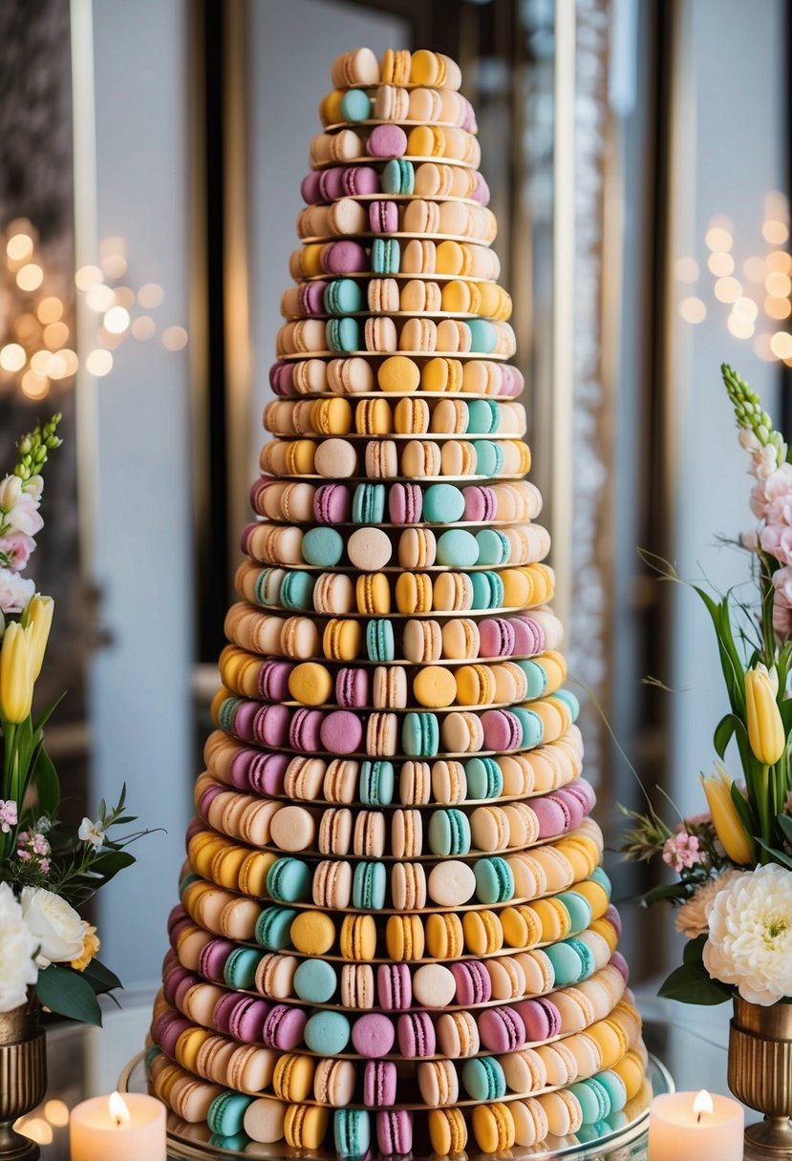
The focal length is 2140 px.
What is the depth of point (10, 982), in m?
1.722
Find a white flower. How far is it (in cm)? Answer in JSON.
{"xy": [53, 925], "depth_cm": 177.1}
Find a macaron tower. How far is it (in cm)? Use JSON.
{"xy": [398, 707], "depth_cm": 175.7}
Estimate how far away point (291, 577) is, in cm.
180.5
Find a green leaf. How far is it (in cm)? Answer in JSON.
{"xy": [694, 985], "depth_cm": 183.7}
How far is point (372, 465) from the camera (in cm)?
179.0
